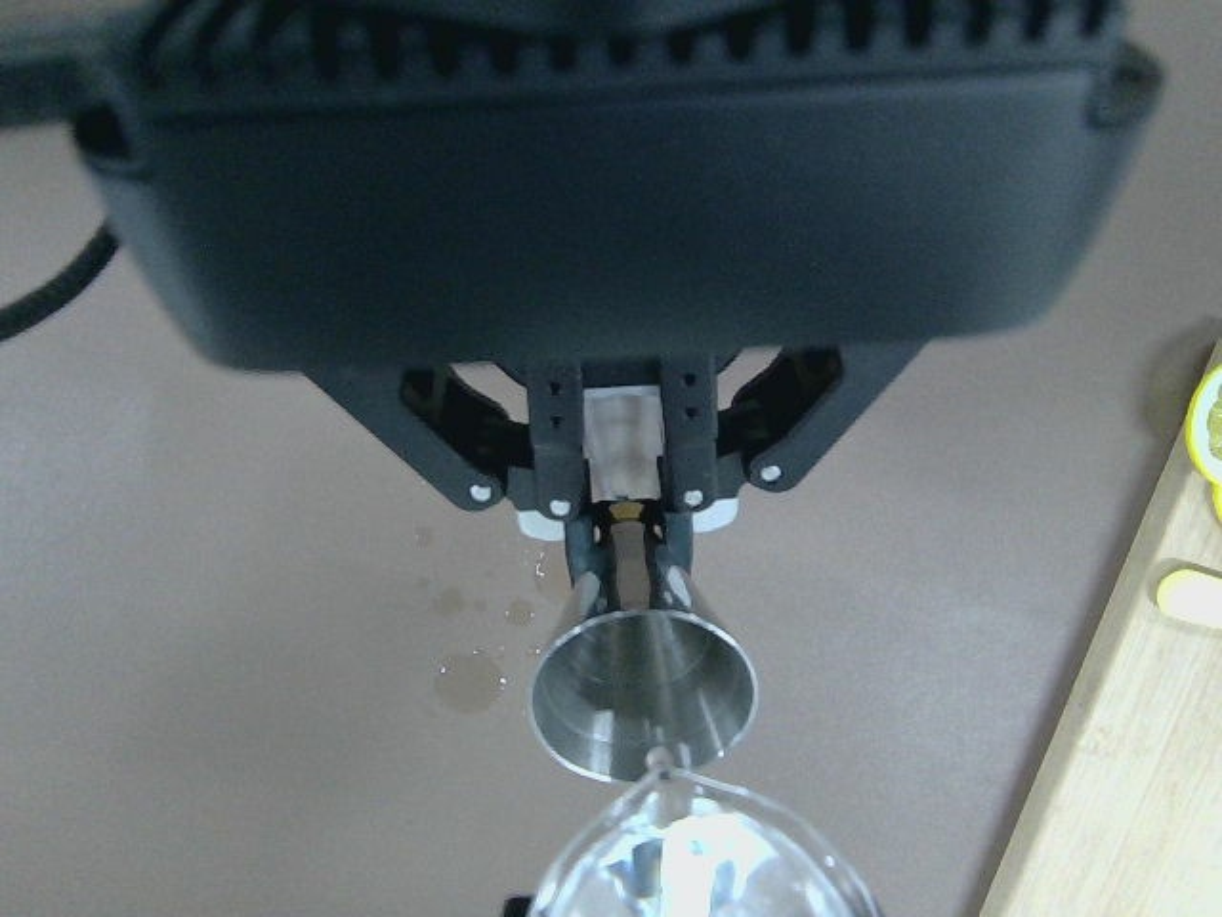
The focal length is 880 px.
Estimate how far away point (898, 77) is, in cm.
7.3
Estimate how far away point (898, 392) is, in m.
0.381
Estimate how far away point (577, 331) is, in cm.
8.6
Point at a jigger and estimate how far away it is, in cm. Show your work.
Location: (642, 692)
Opposite edges: (547, 651), (741, 651)
Apparent span = 741 − 547 = 194 px
Physical span ≈ 4.4 cm
Depth = focal length × physical span ÷ apparent span = 880 × 4.4 ÷ 194 = 20.0 cm
